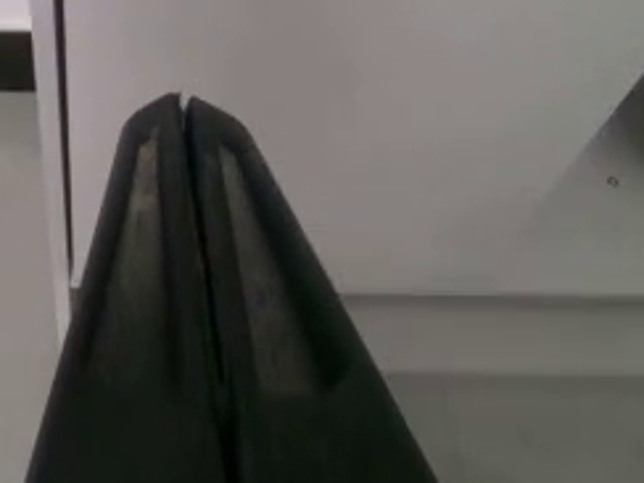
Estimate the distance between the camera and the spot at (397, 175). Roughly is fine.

47 cm

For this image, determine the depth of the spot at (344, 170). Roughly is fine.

46 cm

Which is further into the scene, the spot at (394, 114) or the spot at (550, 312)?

The spot at (550, 312)

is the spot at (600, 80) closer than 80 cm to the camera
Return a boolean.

True

